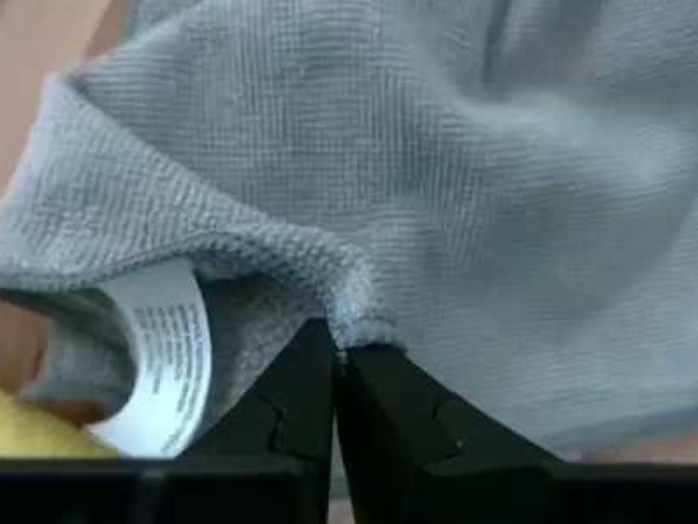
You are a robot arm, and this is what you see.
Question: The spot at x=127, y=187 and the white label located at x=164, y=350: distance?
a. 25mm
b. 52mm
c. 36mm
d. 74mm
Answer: c.

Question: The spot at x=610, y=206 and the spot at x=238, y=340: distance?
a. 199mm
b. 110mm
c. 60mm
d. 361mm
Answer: b.

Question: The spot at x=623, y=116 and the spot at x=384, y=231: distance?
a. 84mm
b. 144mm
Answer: a.

